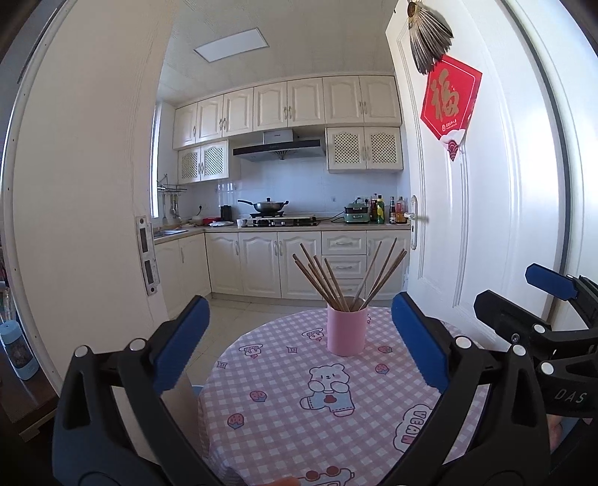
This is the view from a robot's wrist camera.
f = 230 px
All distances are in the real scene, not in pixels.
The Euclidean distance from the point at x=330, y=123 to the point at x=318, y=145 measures 0.27 metres.
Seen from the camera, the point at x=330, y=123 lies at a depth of 2.01 metres.
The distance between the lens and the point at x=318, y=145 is 2.01 metres.
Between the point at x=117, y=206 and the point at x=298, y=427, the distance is 0.42 metres.
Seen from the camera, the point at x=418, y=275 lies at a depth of 0.93 metres.
